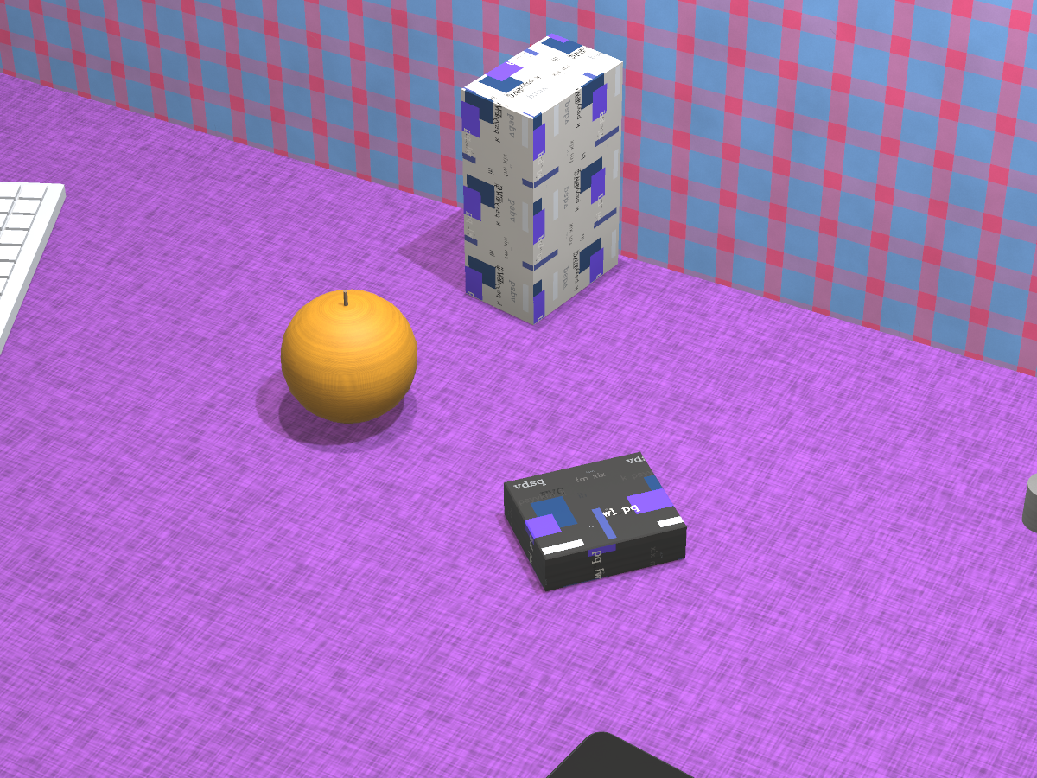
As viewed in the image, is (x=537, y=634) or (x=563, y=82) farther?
(x=563, y=82)

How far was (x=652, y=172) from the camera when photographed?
70.38 inches

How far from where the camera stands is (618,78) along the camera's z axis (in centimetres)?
152.2

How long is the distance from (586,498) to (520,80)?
0.286 metres

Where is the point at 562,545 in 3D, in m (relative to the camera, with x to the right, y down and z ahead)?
(0.025, 0.088, 1.347)

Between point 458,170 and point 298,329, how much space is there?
1.531 ft

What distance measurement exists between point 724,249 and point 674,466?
0.388 meters

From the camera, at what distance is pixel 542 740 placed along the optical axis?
1.262m

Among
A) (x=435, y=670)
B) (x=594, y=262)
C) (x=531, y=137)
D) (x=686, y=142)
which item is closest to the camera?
(x=435, y=670)

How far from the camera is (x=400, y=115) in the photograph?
6.163 ft

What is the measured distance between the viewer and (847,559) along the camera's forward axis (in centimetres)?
137.5

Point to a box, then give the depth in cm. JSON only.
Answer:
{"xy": [541, 176], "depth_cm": 149.6}

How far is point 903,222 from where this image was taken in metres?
1.703

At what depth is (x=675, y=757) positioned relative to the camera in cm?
125.1

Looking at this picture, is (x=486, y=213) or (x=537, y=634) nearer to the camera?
(x=537, y=634)

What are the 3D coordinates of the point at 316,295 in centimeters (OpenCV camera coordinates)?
(-13.4, -6.2, 158.7)

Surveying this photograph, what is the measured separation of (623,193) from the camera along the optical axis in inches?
71.35

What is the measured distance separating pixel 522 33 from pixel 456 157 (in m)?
0.139
